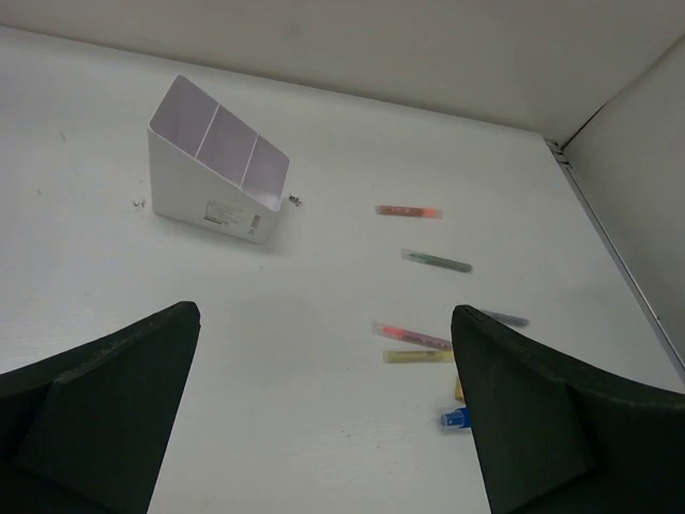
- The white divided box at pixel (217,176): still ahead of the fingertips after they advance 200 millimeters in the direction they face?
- Yes
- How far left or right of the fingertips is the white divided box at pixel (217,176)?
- 120 millimeters to the left
